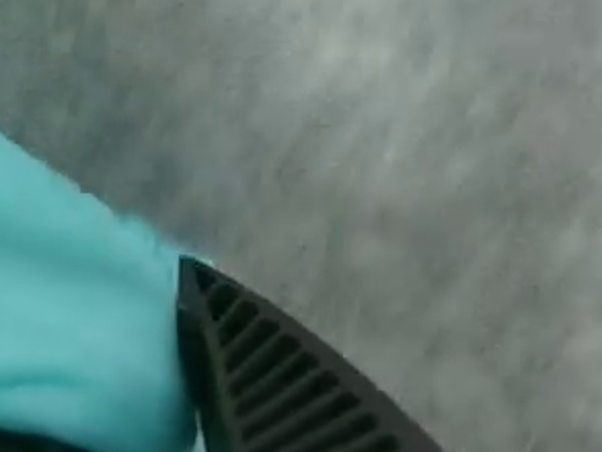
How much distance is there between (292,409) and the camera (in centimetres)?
10.3

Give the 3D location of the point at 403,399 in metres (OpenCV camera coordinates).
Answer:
(0.021, 0.036, 0.199)

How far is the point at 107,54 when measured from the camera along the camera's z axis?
18.0 cm

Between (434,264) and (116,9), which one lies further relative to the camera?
(434,264)

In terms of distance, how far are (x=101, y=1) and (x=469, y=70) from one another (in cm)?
8.2

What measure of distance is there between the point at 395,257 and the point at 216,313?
81 mm

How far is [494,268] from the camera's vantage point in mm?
206

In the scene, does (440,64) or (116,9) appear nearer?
(116,9)

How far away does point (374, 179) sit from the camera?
19.8 centimetres

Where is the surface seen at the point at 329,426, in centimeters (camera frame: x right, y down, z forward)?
(0.3, 2.1, 10.1)

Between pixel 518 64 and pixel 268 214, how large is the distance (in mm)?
68

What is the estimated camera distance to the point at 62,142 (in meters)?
0.177

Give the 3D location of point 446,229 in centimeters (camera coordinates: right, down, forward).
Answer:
(3.1, 0.0, 20.3)

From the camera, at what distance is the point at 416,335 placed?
0.200m

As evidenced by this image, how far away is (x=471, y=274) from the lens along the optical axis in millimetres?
204

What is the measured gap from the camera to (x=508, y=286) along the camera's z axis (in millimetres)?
207

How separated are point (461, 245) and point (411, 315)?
1.9cm

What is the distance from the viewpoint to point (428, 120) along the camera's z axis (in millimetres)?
202

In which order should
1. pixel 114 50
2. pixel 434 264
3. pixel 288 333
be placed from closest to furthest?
pixel 288 333 < pixel 114 50 < pixel 434 264

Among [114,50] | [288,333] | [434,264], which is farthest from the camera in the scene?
[434,264]

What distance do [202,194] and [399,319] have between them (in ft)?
0.162

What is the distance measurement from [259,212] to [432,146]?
0.042 m

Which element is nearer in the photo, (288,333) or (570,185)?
(288,333)
